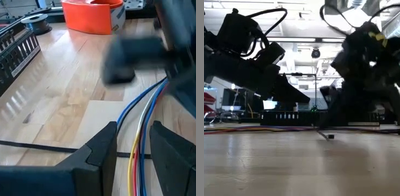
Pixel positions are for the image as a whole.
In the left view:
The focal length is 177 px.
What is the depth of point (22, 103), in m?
0.245
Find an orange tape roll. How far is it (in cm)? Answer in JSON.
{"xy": [92, 12], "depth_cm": 39.2}
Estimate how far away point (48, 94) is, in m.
0.253
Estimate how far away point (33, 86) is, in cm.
27.4
